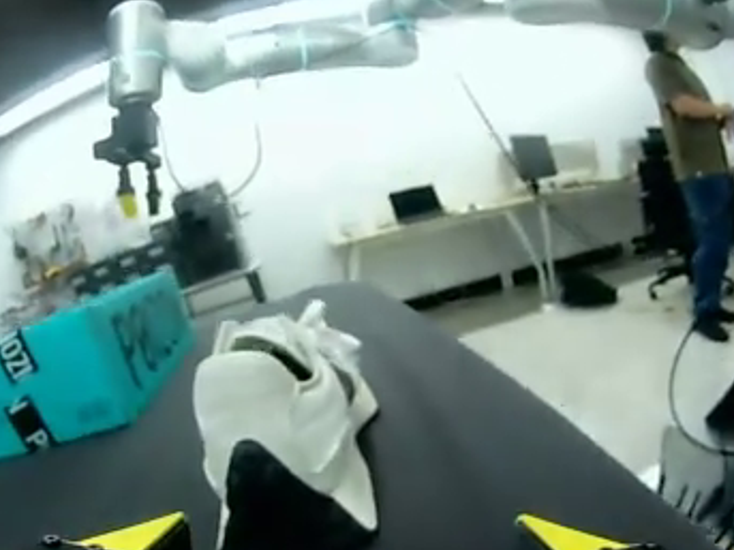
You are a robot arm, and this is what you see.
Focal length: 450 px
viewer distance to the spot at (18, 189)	113.0 in
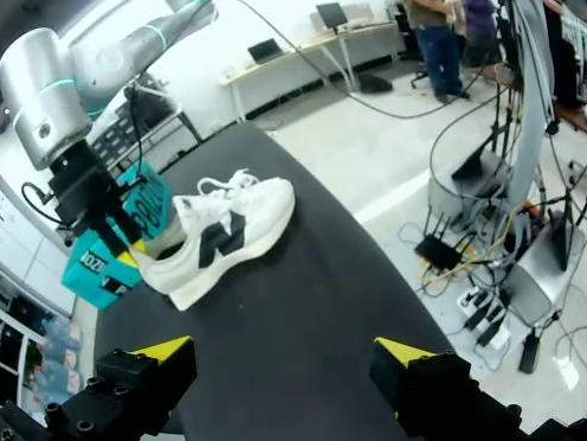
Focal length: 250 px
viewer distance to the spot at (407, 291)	11.9 in
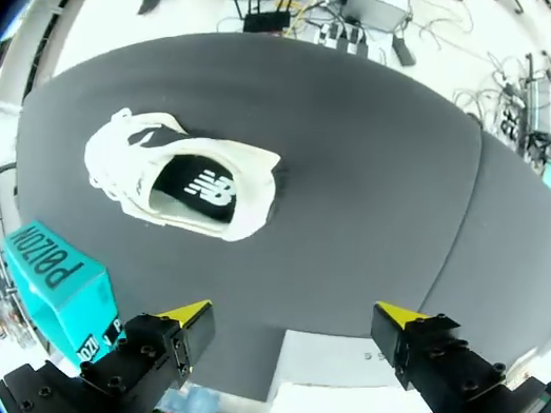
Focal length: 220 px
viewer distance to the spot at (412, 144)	9.0 in
